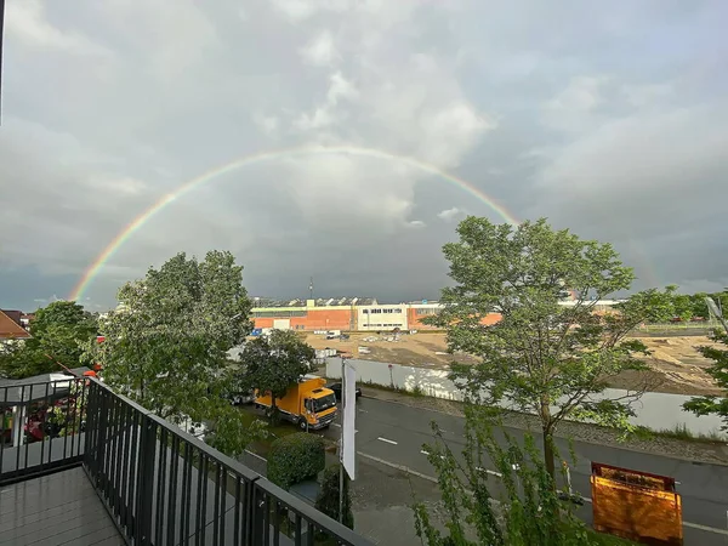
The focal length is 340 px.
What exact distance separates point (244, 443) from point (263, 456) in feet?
22.1

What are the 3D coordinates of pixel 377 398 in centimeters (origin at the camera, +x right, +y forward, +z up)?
(78, 1909, -699)

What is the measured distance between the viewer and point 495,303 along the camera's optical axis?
1087 cm

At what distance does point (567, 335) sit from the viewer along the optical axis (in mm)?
10227

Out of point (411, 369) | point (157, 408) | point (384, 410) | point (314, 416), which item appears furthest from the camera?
point (411, 369)

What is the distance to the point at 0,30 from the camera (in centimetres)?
140

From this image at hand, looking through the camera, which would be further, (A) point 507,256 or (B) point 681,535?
(A) point 507,256

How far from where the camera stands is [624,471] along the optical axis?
271 inches

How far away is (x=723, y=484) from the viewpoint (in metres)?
9.41

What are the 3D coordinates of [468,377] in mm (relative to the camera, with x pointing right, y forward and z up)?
(3334, 10898, -3334)

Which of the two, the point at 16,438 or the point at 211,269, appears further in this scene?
the point at 211,269

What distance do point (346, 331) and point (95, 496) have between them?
7247cm

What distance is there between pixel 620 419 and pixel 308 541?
399 inches

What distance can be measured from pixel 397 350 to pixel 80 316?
32.7 metres

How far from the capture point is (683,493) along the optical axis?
29.3ft

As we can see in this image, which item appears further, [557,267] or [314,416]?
[314,416]

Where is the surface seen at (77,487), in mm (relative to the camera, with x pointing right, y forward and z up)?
(-2712, 3242, -2024)

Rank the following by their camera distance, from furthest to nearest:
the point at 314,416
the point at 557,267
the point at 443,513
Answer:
the point at 314,416, the point at 557,267, the point at 443,513

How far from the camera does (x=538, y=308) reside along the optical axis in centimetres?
956

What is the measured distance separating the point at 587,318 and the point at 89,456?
455 inches

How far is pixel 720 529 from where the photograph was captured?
7.36 meters

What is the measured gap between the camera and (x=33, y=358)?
1345cm

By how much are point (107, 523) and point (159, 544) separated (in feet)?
3.19
